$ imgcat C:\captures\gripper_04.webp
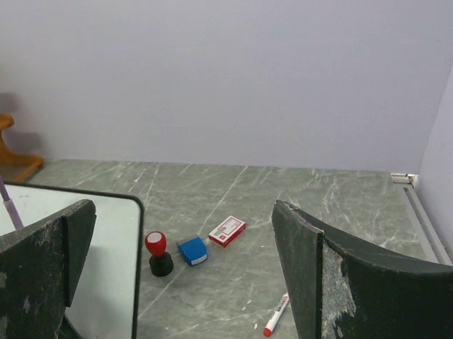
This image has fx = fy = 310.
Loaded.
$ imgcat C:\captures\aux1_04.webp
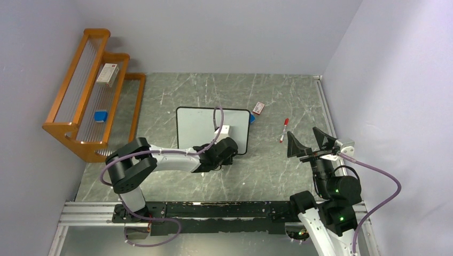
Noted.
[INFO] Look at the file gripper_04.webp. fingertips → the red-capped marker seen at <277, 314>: 37 cm
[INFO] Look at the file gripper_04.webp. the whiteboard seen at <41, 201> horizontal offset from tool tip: 21 cm left
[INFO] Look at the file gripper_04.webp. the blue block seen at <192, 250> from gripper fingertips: 42 cm
